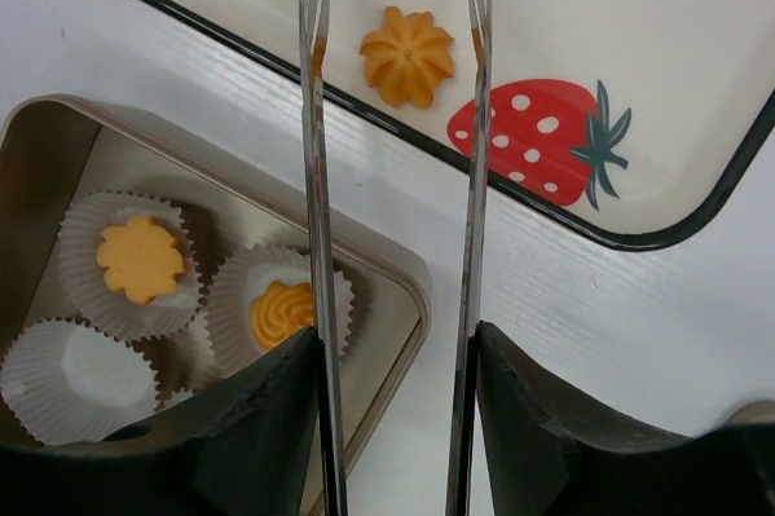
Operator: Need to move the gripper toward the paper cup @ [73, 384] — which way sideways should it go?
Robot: Left
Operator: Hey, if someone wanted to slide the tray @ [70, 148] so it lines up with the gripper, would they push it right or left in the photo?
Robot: Right
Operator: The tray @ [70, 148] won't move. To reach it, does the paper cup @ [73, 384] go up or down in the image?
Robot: Up
